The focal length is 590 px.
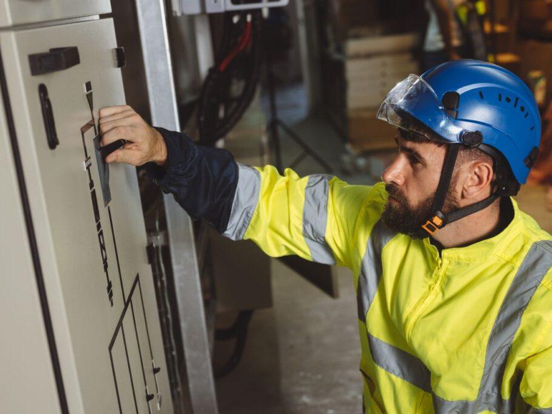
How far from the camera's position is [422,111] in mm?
1168

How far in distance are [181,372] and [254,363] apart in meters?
0.76

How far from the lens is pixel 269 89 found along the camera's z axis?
4.79 metres

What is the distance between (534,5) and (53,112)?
20.5ft

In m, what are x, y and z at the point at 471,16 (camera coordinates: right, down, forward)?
(1.59, -1.55, 4.81)

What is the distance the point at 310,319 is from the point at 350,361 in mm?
458

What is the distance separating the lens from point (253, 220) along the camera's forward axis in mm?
1404

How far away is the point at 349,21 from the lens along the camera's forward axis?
21.9 feet

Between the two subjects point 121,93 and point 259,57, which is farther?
point 259,57

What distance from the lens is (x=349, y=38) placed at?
20.0 feet

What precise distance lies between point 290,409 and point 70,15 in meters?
2.08

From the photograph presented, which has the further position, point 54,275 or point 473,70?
point 473,70

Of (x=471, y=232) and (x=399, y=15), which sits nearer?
(x=471, y=232)

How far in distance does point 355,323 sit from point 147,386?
2058mm

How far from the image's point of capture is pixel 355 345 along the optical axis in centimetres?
299

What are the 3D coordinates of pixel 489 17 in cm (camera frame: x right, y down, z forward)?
(220, -196, 612)

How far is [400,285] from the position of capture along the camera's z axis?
1.26 meters

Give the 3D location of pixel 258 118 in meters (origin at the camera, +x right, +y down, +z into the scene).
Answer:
(-0.12, -0.59, 3.91)

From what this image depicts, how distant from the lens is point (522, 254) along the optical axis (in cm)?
117

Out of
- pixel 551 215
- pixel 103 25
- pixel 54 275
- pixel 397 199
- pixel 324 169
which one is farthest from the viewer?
pixel 324 169

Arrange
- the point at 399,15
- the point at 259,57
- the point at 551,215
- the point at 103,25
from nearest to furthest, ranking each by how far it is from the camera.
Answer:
the point at 103,25
the point at 259,57
the point at 551,215
the point at 399,15

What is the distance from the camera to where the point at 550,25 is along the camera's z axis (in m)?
5.70

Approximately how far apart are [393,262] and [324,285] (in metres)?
1.33
